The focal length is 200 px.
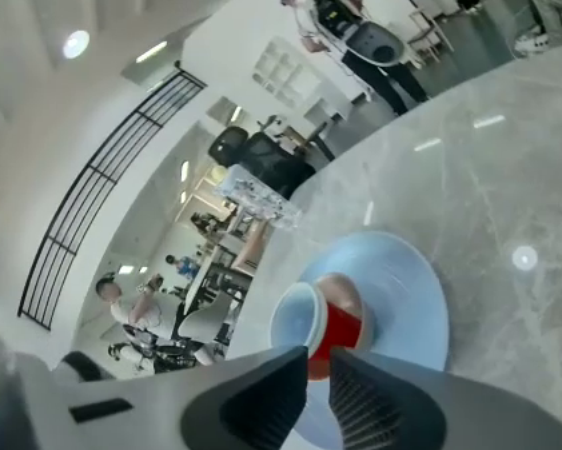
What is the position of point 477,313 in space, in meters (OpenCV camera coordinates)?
(0.160, 0.071, 0.107)

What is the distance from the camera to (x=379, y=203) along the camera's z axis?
295 mm

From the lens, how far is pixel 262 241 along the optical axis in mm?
1120

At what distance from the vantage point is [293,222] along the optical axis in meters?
0.524

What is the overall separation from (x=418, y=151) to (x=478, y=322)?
0.899 feet

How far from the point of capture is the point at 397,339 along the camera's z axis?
152 millimetres

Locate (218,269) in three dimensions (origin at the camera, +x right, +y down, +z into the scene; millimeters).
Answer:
(-630, 425, 1969)

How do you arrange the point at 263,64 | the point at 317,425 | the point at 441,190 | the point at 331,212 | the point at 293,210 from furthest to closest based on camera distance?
the point at 263,64 > the point at 293,210 > the point at 331,212 > the point at 441,190 > the point at 317,425

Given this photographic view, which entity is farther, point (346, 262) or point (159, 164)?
point (159, 164)

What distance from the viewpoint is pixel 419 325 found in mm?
136

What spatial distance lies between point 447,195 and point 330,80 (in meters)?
4.031

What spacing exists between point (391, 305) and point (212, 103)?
535.9cm

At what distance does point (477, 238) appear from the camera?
0.137 metres

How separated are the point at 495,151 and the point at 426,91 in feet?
7.920

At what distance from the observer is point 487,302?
103 millimetres

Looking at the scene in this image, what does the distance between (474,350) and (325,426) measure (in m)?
0.179

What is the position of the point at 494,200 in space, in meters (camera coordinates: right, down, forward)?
(0.212, -0.032, 0.134)

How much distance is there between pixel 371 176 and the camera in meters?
0.353

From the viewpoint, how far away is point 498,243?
0.116 m

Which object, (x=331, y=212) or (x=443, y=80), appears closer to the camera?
(x=331, y=212)

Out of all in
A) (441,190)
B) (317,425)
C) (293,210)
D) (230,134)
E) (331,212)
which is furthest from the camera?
(230,134)

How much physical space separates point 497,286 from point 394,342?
0.109 m

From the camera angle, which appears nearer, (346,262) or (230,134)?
(346,262)
